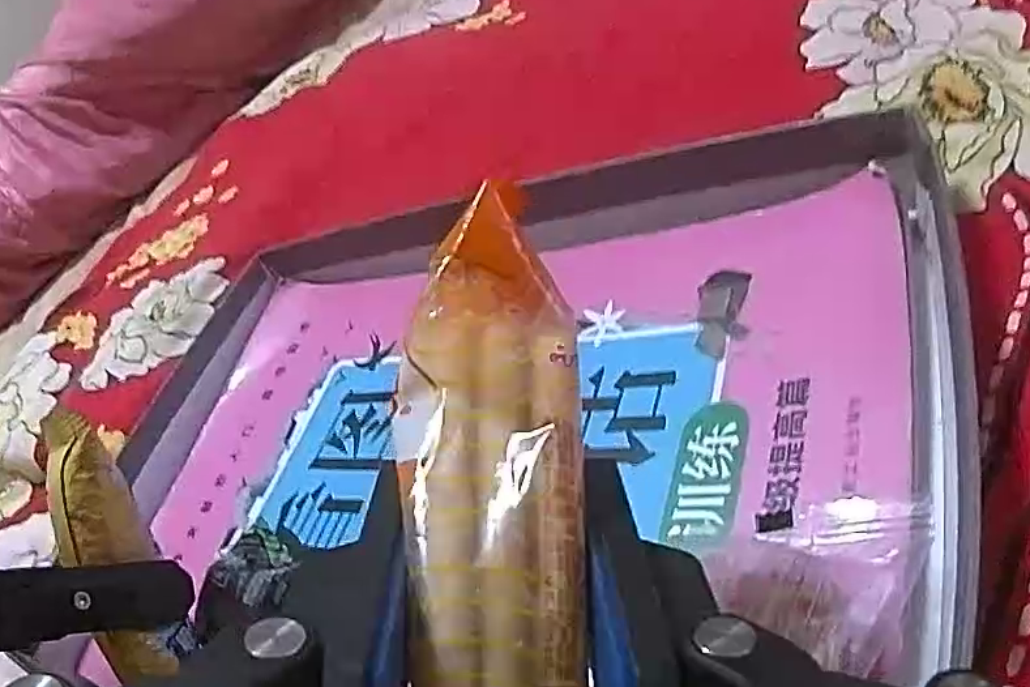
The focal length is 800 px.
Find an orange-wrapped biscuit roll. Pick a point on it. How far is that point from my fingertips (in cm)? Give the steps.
Where the fingertips would meet: pixel (510, 498), depth ≈ 12.9 cm
Orange-wrapped biscuit roll: pixel (486, 399), depth ≈ 10.6 cm
Forward = object depth - fingertip depth = 10.6 - 12.9 = -2.3 cm
Right of the fingertips ≈ -0.3 cm
Down from the fingertips ≈ -2.0 cm
Distance = √(forward² + right² + down²) = √((-2.3)² + (-0.3)² + (-2.0)²) = 3.1 cm
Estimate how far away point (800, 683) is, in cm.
6.9
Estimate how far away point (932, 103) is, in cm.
25.8
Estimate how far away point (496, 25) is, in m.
0.562
